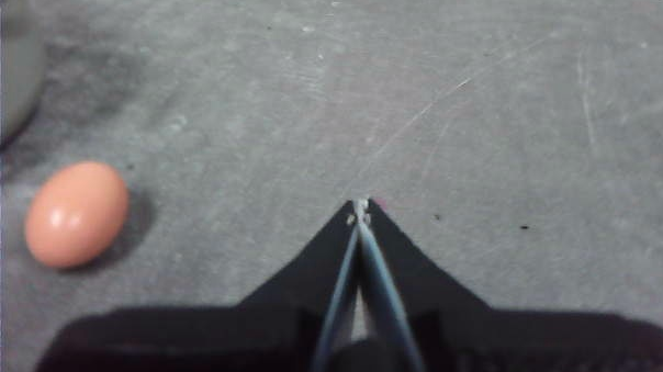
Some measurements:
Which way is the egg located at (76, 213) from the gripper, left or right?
Hmm, left.
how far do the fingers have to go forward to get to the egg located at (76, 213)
0.090 meters along the approach axis.
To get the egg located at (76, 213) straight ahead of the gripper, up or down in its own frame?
It's down in the gripper's frame.
